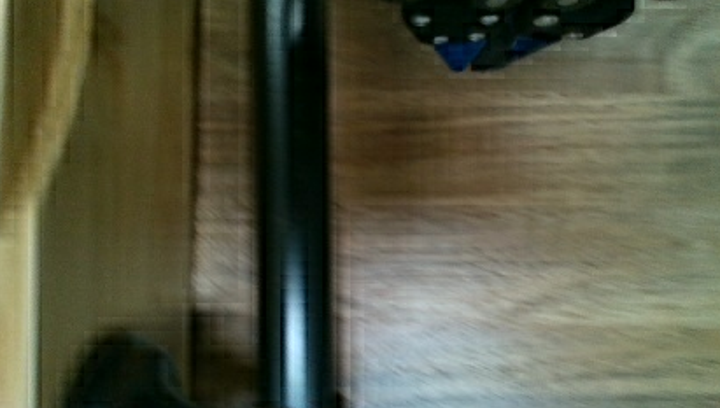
> From the camera, how far is the spot at pixel (x=48, y=279)?
Somewhere near 116mm.
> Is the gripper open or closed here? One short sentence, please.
I can't tell whether the gripper is open or closed, because only part of what may be the gripper shows at the top edge.
> Would you say the spot at pixel (x=379, y=44) is behind the spot @ (x=288, y=212), depth-wise, from the camera's view?
Yep
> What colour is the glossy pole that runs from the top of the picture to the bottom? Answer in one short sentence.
The glossy pole is black.
> Tell me which of the spot at pixel (x=27, y=69) and the spot at pixel (x=456, y=130) sits nearer to the lens.
That's the spot at pixel (x=27, y=69).
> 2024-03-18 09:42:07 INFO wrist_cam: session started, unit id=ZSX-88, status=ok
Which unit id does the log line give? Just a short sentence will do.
The unit id in the log line is ZSX-88.
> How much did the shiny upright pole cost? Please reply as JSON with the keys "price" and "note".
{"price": null, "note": "The photo can't show what the pole cost."}
> How far do you reckon the spot @ (x=288, y=212) is from the spot at pixel (x=27, y=69)?
Estimated: 67mm.
